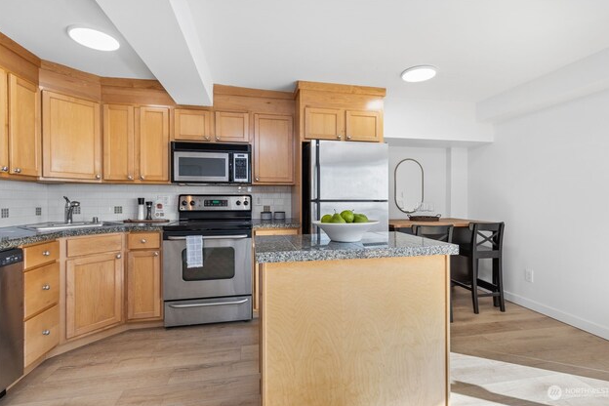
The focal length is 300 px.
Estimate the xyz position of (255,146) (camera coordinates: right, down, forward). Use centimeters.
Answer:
(-52, -59, 318)

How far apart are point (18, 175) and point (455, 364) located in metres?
3.44

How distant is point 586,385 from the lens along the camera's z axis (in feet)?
6.03

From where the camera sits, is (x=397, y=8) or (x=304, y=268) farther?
(x=397, y=8)

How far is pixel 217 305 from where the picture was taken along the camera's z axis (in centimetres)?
276

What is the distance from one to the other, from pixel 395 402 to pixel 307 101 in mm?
2533

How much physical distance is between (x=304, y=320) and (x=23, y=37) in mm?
2689

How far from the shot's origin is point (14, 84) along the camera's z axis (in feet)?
7.18

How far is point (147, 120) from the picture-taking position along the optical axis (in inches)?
116

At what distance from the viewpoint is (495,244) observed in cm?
313

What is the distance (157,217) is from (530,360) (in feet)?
11.4

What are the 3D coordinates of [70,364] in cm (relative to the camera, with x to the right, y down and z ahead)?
(-164, 113, 215)

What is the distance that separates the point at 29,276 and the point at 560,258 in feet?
14.0

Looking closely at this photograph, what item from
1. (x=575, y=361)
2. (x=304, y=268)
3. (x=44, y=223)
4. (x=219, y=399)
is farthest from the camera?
(x=44, y=223)

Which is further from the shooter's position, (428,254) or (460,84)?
(460,84)

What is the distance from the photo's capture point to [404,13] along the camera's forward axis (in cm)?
187

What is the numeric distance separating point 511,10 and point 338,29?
107 centimetres

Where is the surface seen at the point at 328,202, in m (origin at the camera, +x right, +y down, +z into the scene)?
(0.23, 0.00, 2.86)

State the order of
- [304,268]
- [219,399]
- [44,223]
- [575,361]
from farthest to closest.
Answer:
[44,223]
[575,361]
[219,399]
[304,268]

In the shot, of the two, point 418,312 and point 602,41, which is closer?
point 418,312

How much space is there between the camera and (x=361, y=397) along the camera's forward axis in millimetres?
1352

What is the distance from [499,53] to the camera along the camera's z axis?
94.0 inches

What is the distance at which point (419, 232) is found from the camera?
2.86 metres
